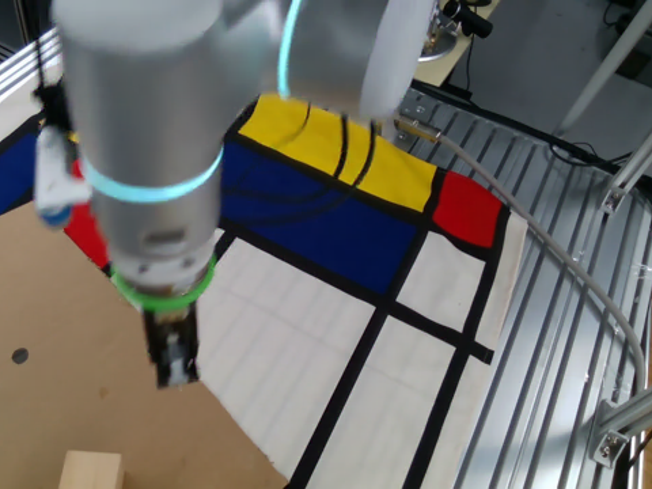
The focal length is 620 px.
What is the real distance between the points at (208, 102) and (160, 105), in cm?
3.6
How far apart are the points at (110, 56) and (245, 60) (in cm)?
9.7
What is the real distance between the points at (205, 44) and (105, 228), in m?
0.17
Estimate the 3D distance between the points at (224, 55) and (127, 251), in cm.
16.9
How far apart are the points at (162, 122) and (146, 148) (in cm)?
2.2
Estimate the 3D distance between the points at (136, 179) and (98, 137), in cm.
3.6
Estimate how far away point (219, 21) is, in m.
0.35
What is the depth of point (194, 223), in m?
0.45
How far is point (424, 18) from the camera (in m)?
0.41
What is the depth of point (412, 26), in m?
0.40
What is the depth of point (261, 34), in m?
0.40
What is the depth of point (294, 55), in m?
0.42
